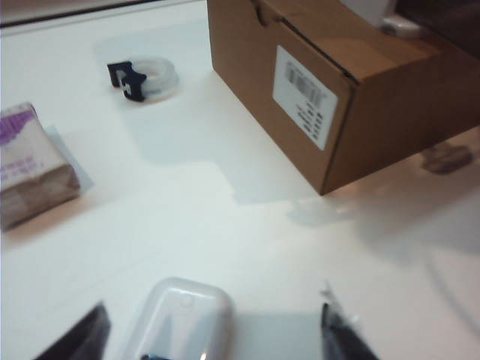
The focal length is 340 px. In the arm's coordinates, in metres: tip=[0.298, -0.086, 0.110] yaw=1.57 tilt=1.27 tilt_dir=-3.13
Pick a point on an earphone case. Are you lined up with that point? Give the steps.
Earphone case: at (181, 323)
Spot straight below the gripper: below the picture
Offset right in the picture: about -0.021 m
Offset up in the picture: about 0.023 m
Picture right, in the arm's axes = (cos(yaw), sin(yaw)) = (cos(1.57), sin(1.57)) = (0.001, 1.000)
Picture up, in the arm's axes = (-sin(yaw), cos(yaw)) = (-1.000, 0.001)
Move = offset right * picture right + offset up * picture up = -0.021 * (0.001, 1.000) + 0.023 * (-1.000, 0.001) = (-0.023, -0.021) m
Target = tip + move = (0.298, -0.086) + (-0.023, -0.021) = (0.275, -0.107) m
Distance to move = sqrt((-0.023)^2 + (-0.021)^2) = 0.031 m
Lined up (within 0.02 m)? 0.031 >= 0.02, so no
